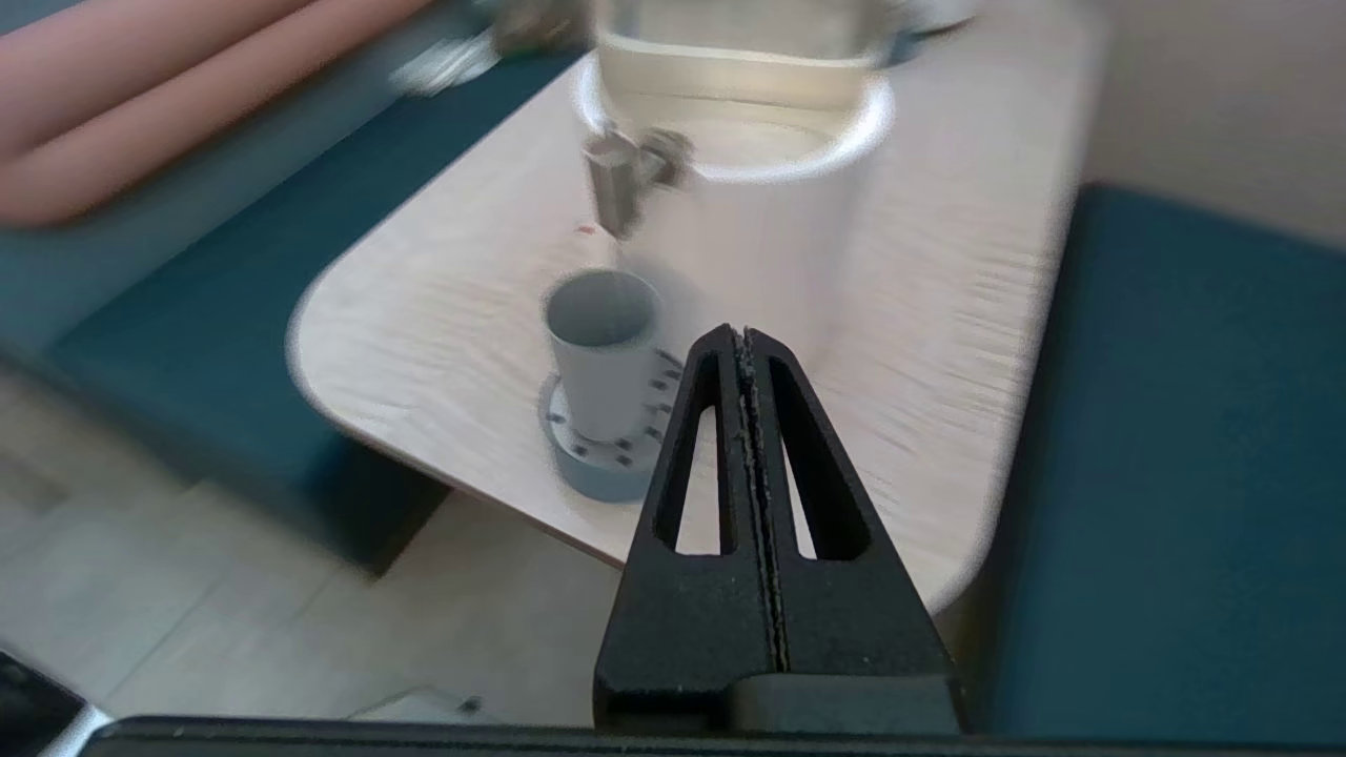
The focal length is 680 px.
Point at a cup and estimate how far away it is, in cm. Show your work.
Position in the image: (600, 308)
Opposite edges: (602, 269), (602, 443)
Span in pixels = 443 - 269 = 174 px
Physical span ≈ 12.4 cm
Depth = focal length × physical span / span in pixels = 680 × 12.4 / 174 = 48.5 cm
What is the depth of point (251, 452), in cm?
89.5
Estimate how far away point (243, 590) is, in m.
1.260
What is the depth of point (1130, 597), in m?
0.773
